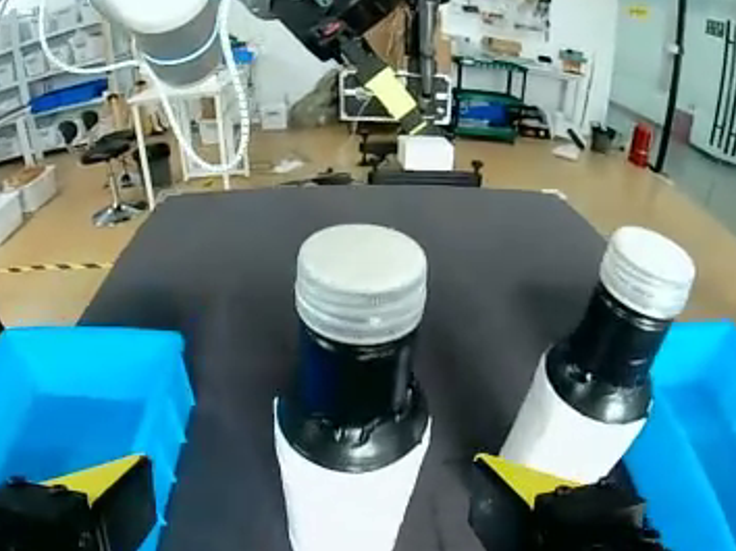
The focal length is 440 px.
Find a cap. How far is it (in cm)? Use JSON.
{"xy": [362, 275], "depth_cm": 12.0}
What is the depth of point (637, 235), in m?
0.15
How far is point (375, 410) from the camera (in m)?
0.14
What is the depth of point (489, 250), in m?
0.53
